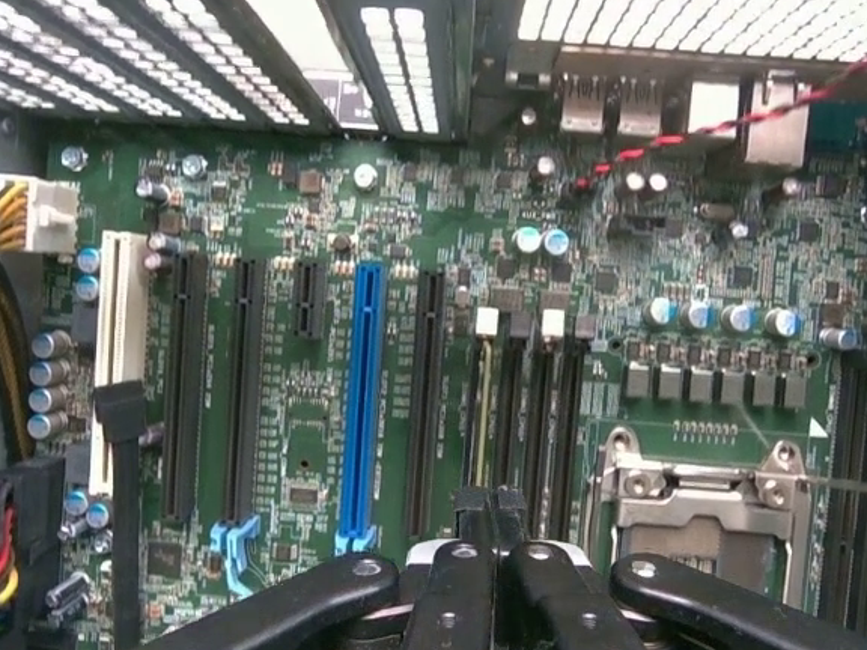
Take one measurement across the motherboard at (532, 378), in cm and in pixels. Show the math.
Physical size ~ 26.9 cm
Endpoints: (40, 393), (839, 370)
Size in pixels = sqrt((839 - 40)**2 + (393 - 370)**2) = 799 px
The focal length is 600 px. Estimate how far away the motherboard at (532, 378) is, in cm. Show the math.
Depth = focal length * physical size / size in pixels = 600 * 26.9 / 799 = 20.2 cm
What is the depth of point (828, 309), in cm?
19.7
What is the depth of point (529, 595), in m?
0.094
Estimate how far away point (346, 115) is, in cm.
17.8
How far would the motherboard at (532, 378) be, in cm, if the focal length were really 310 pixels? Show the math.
Depth = focal length * physical size / size in pixels = 310 * 26.9 / 799 = 10.4 cm
